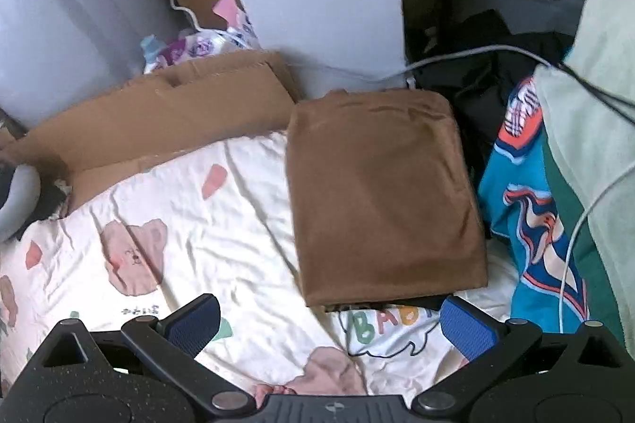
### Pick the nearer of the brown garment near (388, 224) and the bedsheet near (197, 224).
the brown garment

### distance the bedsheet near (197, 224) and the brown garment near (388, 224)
38.0cm

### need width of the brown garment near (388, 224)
26.1cm

